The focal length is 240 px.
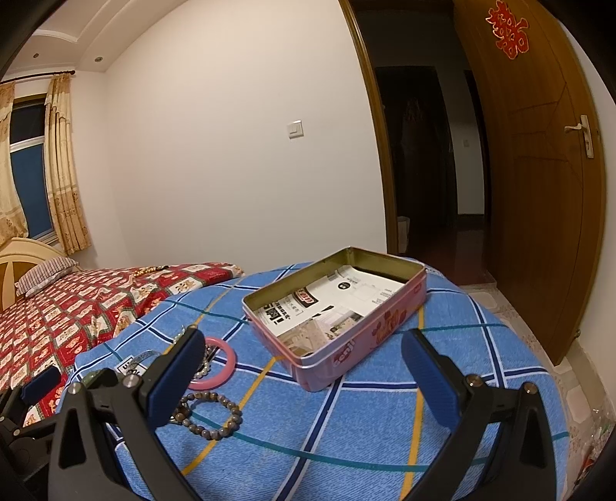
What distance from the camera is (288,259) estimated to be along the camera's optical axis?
154.2 centimetres

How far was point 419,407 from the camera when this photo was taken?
0.151 metres

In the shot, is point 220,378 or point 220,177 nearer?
point 220,378

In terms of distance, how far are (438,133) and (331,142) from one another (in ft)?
6.546

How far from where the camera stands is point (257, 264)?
1.619m

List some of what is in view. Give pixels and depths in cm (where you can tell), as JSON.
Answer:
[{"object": "brown bead bracelet", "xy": [210, 414]}, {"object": "pink bangle", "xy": [220, 366]}, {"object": "open wooden door", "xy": [539, 193]}, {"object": "open pink tin", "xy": [339, 305], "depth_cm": 32.0}]

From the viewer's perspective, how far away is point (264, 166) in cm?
133.4

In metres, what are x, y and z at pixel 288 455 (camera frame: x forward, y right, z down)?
(0.138, -0.009, 0.148)

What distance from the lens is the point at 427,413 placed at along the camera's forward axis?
0.467 feet

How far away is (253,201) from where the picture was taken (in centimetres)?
144.1

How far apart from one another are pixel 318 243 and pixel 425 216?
6.341 feet

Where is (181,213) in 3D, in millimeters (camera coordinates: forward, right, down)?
(1615, -910, -378)

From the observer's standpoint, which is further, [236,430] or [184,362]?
[236,430]

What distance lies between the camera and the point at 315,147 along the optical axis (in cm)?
122.0

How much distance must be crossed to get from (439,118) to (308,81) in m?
2.051

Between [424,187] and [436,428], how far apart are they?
2955mm

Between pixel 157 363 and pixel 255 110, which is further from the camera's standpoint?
pixel 255 110

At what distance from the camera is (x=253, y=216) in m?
1.480
